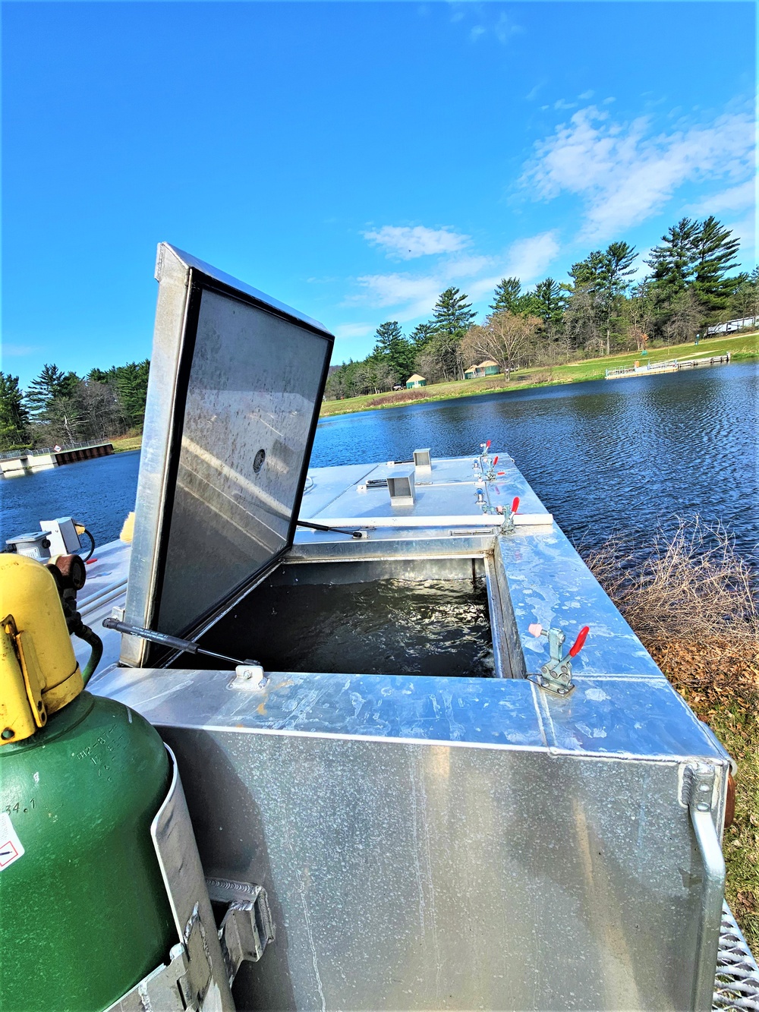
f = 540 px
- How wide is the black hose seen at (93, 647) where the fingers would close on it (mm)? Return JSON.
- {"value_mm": 20}
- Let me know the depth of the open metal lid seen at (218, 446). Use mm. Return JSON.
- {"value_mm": 1213}
